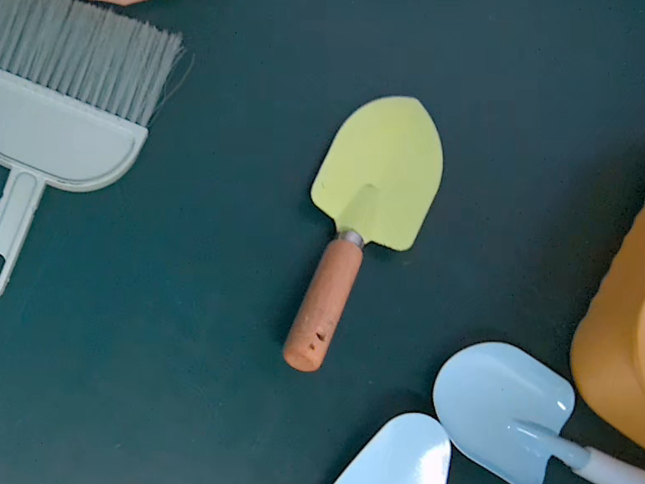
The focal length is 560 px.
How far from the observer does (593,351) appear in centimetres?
38.7

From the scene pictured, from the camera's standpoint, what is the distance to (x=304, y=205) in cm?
38.7

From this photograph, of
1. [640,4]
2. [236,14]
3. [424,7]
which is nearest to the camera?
[236,14]

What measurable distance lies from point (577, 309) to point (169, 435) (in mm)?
271

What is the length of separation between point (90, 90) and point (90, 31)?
0.04 metres

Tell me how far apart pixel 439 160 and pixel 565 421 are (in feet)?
0.56

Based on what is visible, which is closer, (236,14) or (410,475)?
(410,475)

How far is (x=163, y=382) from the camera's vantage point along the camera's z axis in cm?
32.9

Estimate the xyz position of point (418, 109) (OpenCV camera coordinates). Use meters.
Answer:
(0.052, -0.075, 0.414)

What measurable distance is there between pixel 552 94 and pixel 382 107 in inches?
4.74

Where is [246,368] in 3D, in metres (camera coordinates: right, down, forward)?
(-0.047, 0.074, 0.349)

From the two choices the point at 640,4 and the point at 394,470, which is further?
the point at 640,4

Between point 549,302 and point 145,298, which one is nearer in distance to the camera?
point 145,298

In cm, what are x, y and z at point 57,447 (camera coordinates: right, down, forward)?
(-15.4, 11.3, 29.7)

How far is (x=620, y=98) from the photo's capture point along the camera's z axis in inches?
18.72

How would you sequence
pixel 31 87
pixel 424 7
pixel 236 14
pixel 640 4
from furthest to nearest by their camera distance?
1. pixel 640 4
2. pixel 424 7
3. pixel 236 14
4. pixel 31 87

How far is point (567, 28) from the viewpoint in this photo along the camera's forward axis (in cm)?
47.6

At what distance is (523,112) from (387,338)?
0.560 ft

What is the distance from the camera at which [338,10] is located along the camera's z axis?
0.43 meters

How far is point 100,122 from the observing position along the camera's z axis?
34.4 centimetres

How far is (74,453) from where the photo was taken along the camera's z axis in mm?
300

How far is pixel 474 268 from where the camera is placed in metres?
0.41

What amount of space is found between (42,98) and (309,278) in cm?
20.1
